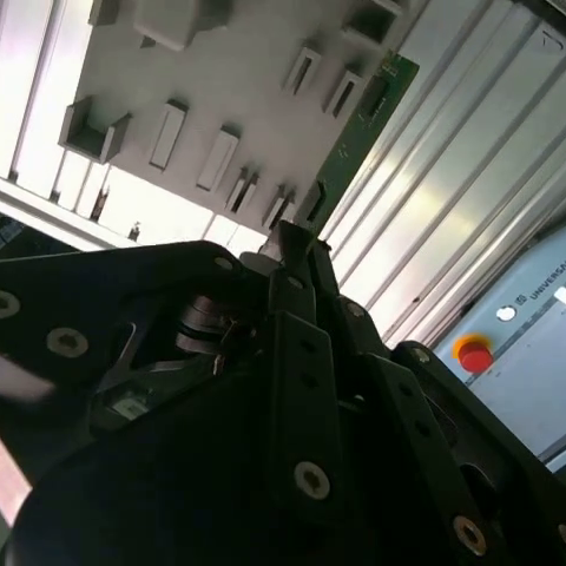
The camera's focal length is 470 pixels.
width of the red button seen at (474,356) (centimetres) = 2.8
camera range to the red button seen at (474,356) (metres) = 0.436
